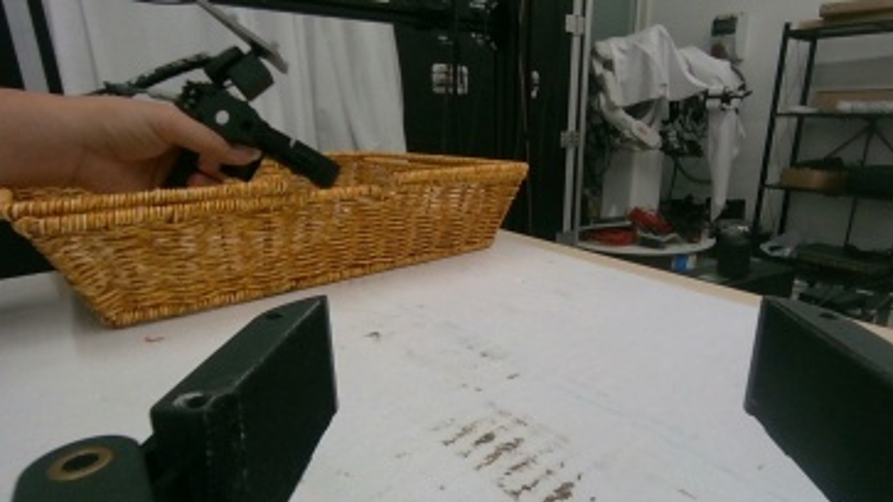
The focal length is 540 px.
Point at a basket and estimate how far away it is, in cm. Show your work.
Location: (276, 235)
Opposite edges: (51, 259), (508, 208)
Apparent size = √((508 − 51)² + (259 − 208)²) = 460 px
Real size ≈ 36.1 cm
Distance from the camera = focal length × real size ÷ apparent size = 540 × 36.1 ÷ 460 = 42.4 cm
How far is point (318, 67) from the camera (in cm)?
155.2
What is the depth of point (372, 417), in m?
0.247
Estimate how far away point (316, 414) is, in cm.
9.1
